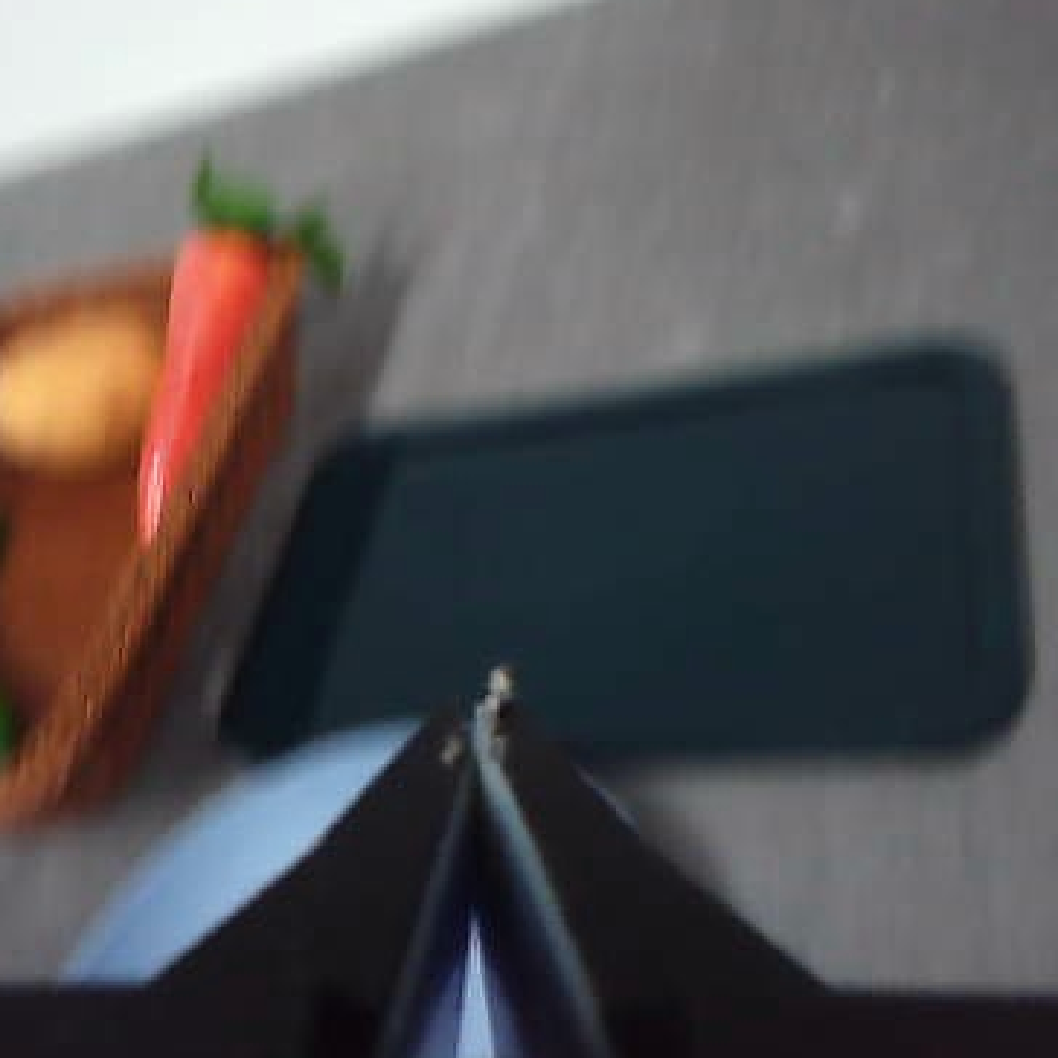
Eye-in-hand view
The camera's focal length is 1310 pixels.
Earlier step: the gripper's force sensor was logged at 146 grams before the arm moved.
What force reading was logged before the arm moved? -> 146 grams
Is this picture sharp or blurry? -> Mostly blurry
Give me a length estimate for the tray at x=687, y=550. Measure in cm. -> I'd guess 26.9 centimeters.
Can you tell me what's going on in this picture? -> A dark gripper points over a grey surface with a dark rounded rectangular item, part of a light blue round object, and a brown container holding a toy-like carrot and a yellowish rounded item.
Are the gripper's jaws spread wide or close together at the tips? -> The tips are close together.
Camera distance of the tray at x=687, y=550? Measure in cm. -> Roughly 43.1 centimeters from the viewpoint.
